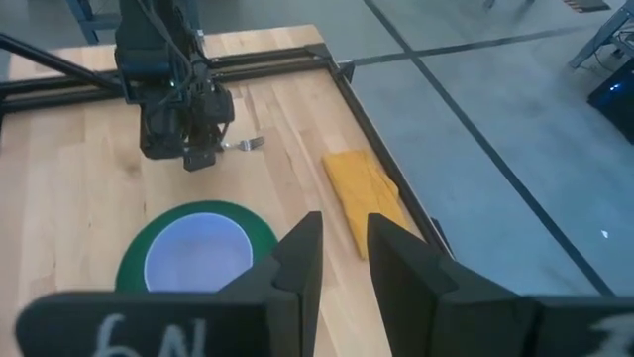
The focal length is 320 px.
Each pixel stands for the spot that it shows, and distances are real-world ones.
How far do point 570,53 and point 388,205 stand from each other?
314.4 cm

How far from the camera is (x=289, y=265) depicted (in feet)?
0.223

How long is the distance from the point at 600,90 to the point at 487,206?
152.8 centimetres

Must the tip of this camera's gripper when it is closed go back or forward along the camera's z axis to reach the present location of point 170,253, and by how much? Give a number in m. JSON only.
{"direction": "forward", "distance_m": 0.385}

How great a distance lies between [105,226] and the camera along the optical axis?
0.557 meters

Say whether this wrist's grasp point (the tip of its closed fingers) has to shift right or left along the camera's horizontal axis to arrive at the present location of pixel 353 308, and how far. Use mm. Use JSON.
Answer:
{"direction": "right", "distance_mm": 53}

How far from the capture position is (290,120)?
2.467 ft

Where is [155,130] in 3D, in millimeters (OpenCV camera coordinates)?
(-223, -65, 446)

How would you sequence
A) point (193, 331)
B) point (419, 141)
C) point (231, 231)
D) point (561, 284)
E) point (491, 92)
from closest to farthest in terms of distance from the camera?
1. point (193, 331)
2. point (231, 231)
3. point (561, 284)
4. point (419, 141)
5. point (491, 92)

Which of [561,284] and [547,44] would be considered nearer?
[561,284]

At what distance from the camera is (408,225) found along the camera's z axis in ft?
2.109

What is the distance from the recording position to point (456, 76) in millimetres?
2355

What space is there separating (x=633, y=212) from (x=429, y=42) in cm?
174.5

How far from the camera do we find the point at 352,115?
0.790 meters

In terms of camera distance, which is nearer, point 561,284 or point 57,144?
point 57,144

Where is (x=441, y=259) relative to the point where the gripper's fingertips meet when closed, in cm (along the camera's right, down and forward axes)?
(1.7, 0.0, -3.7)

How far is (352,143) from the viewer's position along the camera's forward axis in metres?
0.741

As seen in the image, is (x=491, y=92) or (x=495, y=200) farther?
(x=491, y=92)

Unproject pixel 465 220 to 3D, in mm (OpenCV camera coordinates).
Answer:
(785, 226, 1687)

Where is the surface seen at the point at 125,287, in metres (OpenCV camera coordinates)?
(-0.287, 0.165, 0.482)

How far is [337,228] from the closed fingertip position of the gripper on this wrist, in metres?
0.521

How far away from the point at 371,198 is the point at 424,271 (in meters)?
0.592

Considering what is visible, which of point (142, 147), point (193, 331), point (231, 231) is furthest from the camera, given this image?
point (231, 231)

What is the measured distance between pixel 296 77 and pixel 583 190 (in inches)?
79.49

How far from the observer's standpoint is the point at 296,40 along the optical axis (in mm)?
905

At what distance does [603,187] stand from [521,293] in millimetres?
1023

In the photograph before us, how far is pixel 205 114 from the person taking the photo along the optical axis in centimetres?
55.2
